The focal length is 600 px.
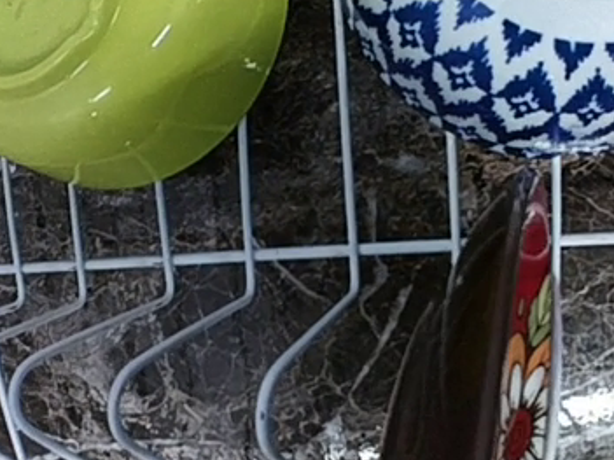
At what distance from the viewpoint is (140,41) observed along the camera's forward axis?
12.9 centimetres

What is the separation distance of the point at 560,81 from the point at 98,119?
0.106 metres

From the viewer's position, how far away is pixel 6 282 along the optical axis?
0.227 meters

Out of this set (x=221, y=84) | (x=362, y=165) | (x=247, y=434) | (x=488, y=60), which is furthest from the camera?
(x=247, y=434)

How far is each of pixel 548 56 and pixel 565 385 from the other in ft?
0.410

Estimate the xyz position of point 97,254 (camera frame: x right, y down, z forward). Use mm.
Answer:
(-79, 9, 217)

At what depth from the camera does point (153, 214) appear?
209mm

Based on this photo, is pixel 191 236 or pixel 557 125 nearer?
pixel 557 125

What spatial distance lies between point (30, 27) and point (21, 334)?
5.72 inches

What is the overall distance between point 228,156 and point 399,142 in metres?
0.057

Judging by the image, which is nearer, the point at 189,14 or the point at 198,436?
the point at 189,14

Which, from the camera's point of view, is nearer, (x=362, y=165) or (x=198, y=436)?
(x=362, y=165)

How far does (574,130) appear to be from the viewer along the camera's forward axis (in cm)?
12.9

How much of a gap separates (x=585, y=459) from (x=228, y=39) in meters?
0.186

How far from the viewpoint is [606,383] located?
0.617ft

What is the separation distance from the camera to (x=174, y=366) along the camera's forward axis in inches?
8.56

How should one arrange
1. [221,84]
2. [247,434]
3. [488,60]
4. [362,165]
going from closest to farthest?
[488,60], [221,84], [362,165], [247,434]

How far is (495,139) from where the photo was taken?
145 mm

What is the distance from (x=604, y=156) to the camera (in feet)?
0.582

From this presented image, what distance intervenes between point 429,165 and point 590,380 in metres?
0.095

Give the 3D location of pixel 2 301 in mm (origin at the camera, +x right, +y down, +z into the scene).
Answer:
(-128, 28, 229)

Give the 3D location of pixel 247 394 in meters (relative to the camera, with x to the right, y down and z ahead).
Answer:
(-0.022, 0.060, 0.213)

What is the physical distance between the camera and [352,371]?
0.672 ft
